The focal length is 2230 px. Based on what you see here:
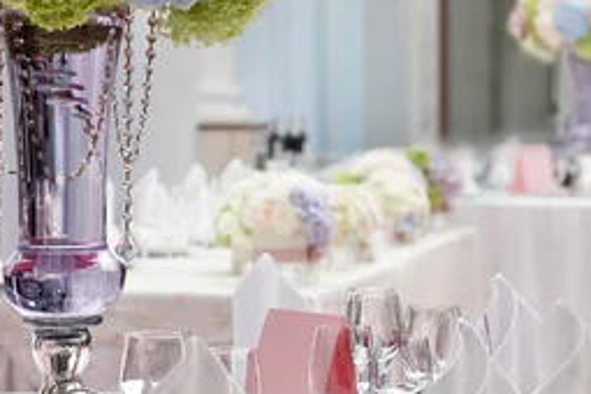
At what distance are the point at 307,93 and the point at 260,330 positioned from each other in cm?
1062

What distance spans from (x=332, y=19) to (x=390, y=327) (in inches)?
449

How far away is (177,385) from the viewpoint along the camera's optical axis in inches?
88.6

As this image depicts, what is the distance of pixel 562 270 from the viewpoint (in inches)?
348

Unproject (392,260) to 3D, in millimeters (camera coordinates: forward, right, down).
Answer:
(5991, 260, 170)

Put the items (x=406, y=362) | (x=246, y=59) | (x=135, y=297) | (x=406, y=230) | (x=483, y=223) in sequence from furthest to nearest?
(x=246, y=59), (x=483, y=223), (x=406, y=230), (x=135, y=297), (x=406, y=362)

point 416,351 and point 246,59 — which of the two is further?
point 246,59

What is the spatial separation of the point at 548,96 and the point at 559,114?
0.23m

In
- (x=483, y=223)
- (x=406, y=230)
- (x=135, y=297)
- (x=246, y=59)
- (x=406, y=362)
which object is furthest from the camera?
(x=246, y=59)

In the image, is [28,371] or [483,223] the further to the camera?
[483,223]

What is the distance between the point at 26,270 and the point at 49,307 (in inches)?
2.2

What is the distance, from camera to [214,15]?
285 cm

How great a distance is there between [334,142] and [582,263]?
5.16 meters

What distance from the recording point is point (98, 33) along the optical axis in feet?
9.09

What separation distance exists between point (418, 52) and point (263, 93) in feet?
5.61

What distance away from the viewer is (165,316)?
16.6 ft

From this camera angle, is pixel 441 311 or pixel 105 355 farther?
pixel 105 355

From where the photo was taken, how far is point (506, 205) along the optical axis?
888 cm

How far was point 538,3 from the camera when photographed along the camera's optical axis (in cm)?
959

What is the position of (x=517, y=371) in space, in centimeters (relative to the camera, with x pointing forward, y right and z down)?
(271, 27, 21)

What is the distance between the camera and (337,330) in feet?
8.22

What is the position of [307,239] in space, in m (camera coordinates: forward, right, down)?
(5.33, 0.03, 0.10)

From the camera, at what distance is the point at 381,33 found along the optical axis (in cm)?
1434
